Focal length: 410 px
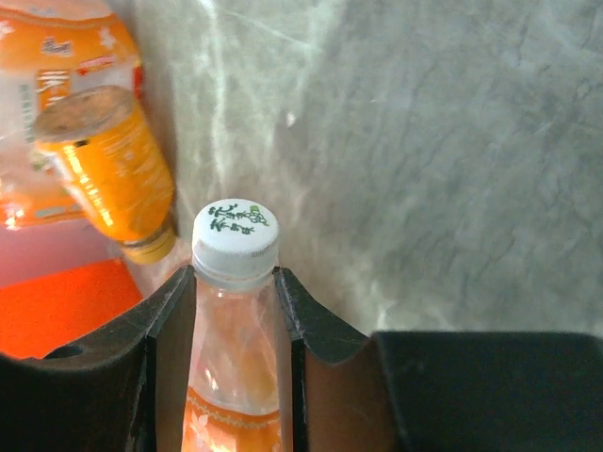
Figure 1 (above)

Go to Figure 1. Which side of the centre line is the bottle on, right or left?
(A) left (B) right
(A)
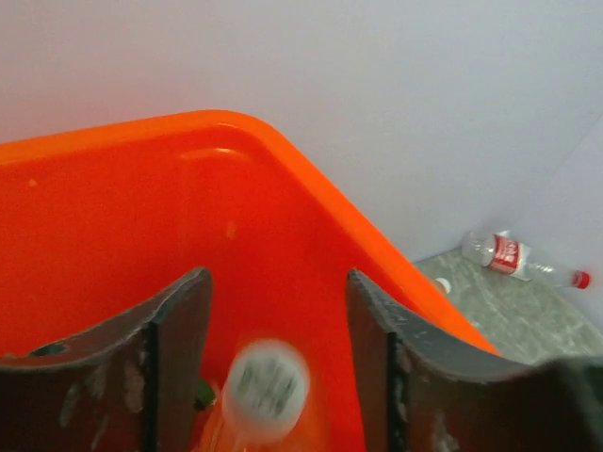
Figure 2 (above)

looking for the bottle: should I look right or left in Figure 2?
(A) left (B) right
(B)
